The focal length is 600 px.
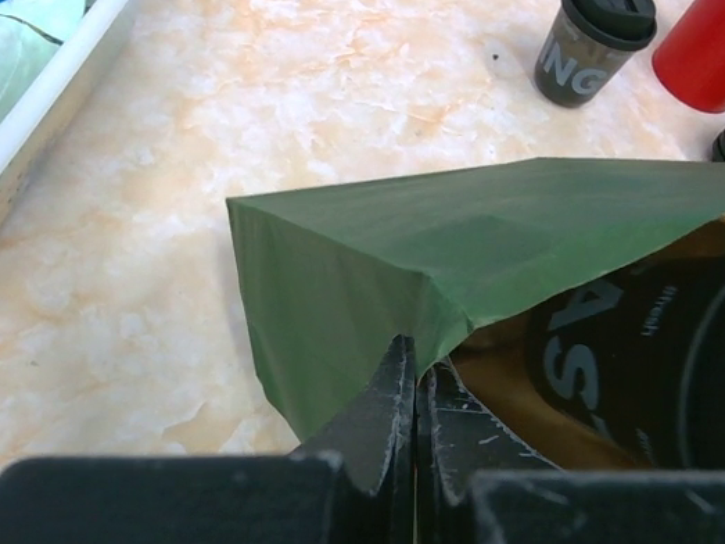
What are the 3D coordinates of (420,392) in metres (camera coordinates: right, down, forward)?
(0.011, 0.022, 0.111)

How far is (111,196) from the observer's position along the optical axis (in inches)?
16.43

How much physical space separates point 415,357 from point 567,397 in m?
0.115

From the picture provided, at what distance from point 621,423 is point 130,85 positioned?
42.6 cm

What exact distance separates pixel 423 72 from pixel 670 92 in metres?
0.289

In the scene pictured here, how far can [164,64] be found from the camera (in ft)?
1.591

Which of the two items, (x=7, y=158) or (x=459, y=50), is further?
(x=459, y=50)

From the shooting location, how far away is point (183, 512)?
0.108 feet

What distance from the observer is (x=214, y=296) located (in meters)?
0.396

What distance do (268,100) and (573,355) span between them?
14.06 inches

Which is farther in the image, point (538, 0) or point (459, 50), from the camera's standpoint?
point (538, 0)

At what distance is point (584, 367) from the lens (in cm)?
20.7

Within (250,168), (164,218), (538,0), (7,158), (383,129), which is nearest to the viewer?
(7,158)

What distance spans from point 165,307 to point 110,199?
8.9 centimetres

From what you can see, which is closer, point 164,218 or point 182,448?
point 182,448

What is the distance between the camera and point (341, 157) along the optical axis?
477 millimetres

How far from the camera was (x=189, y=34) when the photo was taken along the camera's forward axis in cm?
50.7

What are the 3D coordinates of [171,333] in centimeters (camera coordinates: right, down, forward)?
(-11.6, 3.8, 37.8)

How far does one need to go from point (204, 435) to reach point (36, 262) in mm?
149

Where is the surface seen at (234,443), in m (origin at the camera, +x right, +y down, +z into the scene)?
(-0.073, 0.099, 0.354)

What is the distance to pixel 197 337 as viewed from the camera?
0.380m

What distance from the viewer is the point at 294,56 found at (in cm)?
52.2

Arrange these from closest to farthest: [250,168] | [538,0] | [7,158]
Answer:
[7,158]
[250,168]
[538,0]
